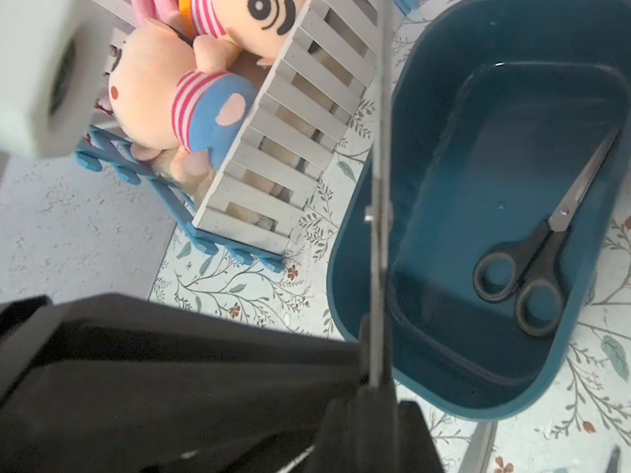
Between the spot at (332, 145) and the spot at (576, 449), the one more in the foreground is the spot at (576, 449).
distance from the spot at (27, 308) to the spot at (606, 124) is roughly 0.312 m
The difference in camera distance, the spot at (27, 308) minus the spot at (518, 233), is -0.155 m.
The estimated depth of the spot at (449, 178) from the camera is 0.329 m.
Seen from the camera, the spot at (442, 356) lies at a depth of 0.297 m.
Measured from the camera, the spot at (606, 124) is 0.249 m away.
